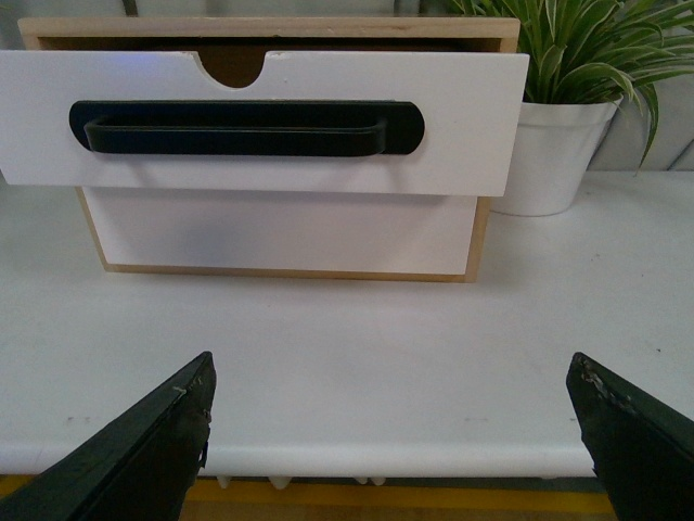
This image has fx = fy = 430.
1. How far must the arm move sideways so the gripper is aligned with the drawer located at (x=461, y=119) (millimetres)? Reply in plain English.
The sideways correction needed to align the end effector with the drawer located at (x=461, y=119) is 56 mm to the right.
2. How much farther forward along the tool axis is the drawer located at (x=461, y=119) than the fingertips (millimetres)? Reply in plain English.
For the fingertips to be even with the drawer located at (x=461, y=119), the arm must advance 176 mm.
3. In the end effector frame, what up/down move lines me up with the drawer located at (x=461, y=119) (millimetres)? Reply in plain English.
In the tool frame, the up-or-down offset from the tool line to the drawer located at (x=461, y=119) is 19 mm up.
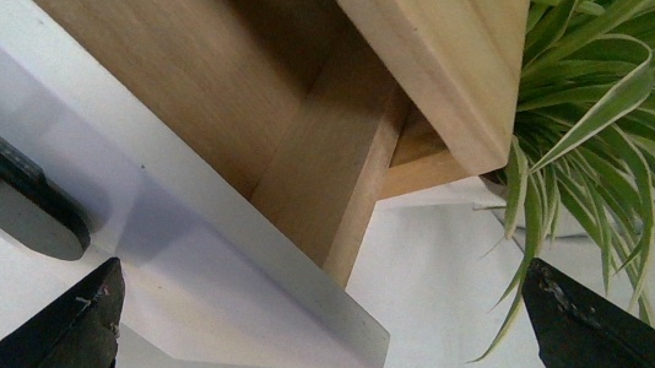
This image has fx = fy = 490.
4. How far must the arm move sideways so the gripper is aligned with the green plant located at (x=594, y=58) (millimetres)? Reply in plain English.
The sideways correction needed to align the end effector with the green plant located at (x=594, y=58) is 156 mm to the right.
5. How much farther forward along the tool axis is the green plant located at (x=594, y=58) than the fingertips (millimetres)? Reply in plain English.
For the fingertips to be even with the green plant located at (x=594, y=58), the arm must advance 168 mm.
